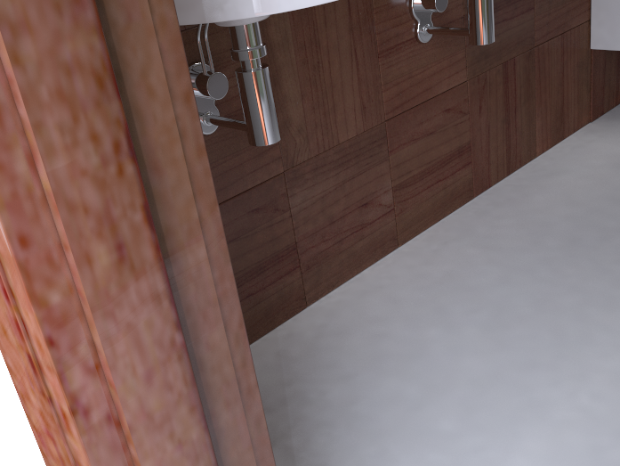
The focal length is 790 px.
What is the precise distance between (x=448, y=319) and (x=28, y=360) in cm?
116

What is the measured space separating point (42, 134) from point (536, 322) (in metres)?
1.25

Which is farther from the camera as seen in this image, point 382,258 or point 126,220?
point 382,258

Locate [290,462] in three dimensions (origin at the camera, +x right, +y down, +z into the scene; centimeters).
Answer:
(-3, 38, 128)

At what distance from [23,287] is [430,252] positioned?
1.44 m

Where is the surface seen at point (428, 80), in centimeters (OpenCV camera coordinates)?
(27, -35, 184)

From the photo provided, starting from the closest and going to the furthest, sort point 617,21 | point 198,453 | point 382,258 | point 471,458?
point 198,453
point 471,458
point 382,258
point 617,21

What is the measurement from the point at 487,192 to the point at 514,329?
66cm

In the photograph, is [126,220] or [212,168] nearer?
[126,220]

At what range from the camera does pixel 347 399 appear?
4.61 feet

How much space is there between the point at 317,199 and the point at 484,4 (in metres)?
0.52

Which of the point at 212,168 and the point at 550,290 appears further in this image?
the point at 550,290

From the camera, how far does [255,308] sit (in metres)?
1.60

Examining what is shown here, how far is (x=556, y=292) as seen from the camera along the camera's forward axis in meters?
1.62

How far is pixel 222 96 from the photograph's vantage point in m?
1.35

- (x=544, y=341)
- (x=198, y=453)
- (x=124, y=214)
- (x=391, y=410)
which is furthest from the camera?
(x=544, y=341)

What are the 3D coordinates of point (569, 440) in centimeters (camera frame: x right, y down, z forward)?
(41, 33, 123)

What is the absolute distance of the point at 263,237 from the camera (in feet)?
5.16

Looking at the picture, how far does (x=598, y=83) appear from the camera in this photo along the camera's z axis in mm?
2436

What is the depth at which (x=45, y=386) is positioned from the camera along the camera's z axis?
537 mm

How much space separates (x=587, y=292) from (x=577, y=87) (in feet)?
3.17

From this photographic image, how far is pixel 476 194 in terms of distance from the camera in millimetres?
2091

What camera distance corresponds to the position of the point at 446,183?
198cm
